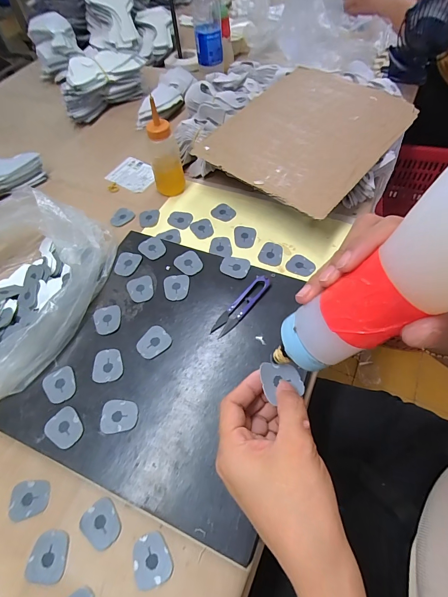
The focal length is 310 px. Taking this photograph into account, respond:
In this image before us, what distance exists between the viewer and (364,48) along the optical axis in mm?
689

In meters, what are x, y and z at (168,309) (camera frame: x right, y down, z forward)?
(-0.071, 0.013, 0.395)

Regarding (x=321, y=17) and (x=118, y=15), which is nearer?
(x=321, y=17)

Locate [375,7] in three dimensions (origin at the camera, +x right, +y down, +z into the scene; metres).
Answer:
(0.455, -0.874, 0.934)

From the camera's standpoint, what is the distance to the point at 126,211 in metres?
0.520

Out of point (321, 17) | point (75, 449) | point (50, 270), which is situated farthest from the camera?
point (321, 17)

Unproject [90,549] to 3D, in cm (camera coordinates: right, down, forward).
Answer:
(-12.5, 23.6, 29.2)

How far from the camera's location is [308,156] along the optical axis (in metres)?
0.471

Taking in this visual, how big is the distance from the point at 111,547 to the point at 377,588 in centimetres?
26.4

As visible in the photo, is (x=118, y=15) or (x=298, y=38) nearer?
(x=298, y=38)

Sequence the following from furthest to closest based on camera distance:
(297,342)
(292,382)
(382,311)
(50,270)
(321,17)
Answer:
1. (321,17)
2. (50,270)
3. (292,382)
4. (297,342)
5. (382,311)

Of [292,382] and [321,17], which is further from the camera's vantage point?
[321,17]

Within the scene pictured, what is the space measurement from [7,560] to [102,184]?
52.9cm

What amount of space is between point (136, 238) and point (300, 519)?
1.308 feet

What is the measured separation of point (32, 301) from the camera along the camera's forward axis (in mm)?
428

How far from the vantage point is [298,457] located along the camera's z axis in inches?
7.44

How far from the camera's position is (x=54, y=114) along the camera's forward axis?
28.07 inches

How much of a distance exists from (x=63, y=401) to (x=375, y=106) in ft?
2.085

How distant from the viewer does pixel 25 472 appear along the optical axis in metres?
0.333

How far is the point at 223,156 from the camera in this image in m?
0.474

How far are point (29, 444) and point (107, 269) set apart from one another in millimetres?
220

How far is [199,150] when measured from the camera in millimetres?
492

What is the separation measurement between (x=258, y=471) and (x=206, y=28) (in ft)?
2.978
